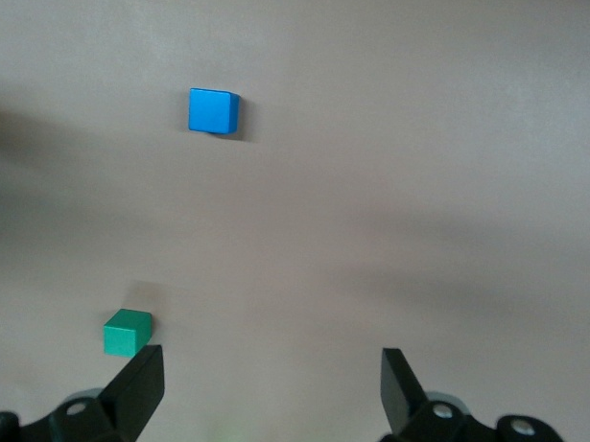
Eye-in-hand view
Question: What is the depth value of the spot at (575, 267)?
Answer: 51.9 cm.

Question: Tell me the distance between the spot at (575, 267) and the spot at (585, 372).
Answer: 18.3 cm.

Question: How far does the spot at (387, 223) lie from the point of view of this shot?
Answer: 51.8 cm.

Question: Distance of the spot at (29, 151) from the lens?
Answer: 51.8 cm.

